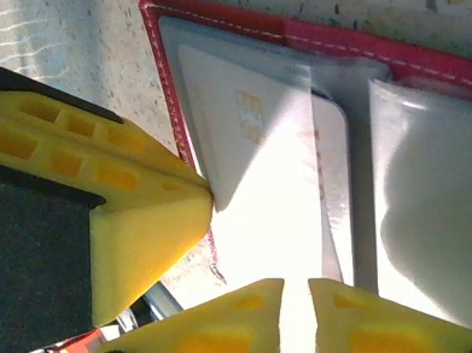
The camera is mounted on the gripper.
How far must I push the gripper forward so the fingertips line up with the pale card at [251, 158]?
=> 26 millimeters
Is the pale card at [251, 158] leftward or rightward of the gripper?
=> Left
